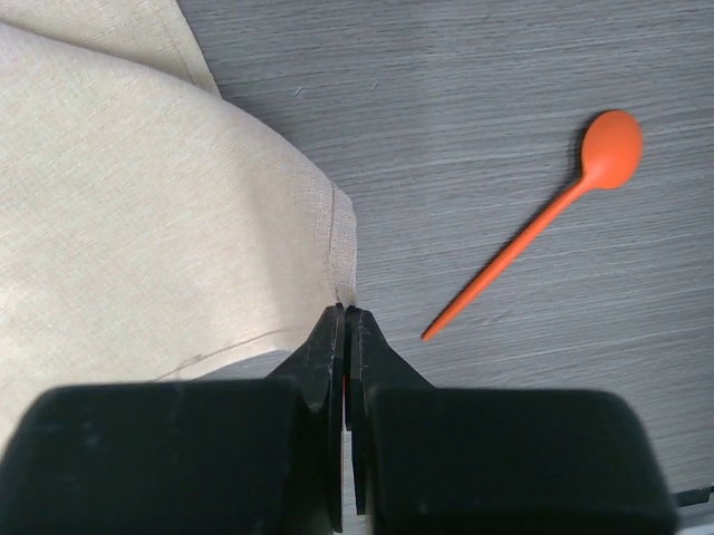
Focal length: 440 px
(1) How far away does the orange spoon at (536, 223) sit from the point where this was shot (cm)?
Solution: 25.4 centimeters
(2) How far away does the napkin at (134, 201) sit from the point where this was shot (cm)?
Solution: 22.3 centimeters
(3) How far away does the point at (658, 295) sit from the point where this was shot (cm)?
Solution: 29.0 centimeters
(4) How far away does the point at (318, 372) sit from the point where this was shot (cm)?
Solution: 8.8 centimeters
